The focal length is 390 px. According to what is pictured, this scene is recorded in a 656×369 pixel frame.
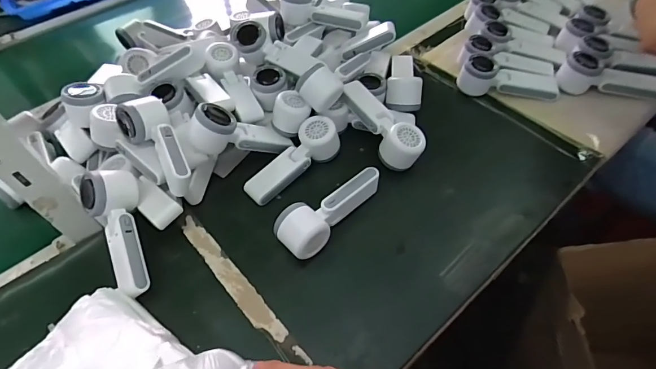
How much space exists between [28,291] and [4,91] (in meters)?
0.758

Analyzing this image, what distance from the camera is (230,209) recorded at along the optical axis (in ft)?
1.914

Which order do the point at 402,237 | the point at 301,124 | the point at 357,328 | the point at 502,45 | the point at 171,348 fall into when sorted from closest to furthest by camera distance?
the point at 171,348 → the point at 357,328 → the point at 402,237 → the point at 301,124 → the point at 502,45

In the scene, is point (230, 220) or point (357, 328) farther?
point (230, 220)

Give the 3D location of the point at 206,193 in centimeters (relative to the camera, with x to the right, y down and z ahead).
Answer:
(-18.5, 1.3, 59.8)

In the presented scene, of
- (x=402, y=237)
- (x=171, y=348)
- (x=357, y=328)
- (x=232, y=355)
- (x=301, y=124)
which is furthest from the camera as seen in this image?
(x=301, y=124)

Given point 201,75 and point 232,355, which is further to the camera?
point 201,75

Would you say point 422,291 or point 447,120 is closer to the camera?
point 422,291

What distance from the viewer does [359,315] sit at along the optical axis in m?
0.478

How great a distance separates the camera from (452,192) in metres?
0.570

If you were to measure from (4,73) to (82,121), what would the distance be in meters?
0.576

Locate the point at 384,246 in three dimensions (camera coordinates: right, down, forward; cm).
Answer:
(7.5, 8.4, 52.5)

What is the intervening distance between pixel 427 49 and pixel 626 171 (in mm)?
420

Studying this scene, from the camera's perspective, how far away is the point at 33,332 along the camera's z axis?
0.467 meters

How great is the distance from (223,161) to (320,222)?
217 mm

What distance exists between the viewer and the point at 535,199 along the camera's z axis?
1.782ft

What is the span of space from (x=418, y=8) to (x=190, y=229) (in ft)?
3.401

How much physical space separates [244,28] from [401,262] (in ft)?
1.468

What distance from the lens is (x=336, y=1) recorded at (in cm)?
82.4

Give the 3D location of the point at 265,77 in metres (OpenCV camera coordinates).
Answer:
(-0.100, -0.172, 0.627)

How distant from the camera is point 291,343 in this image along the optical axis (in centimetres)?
45.3

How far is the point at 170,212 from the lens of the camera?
0.513 metres

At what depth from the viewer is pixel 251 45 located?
25.39 inches
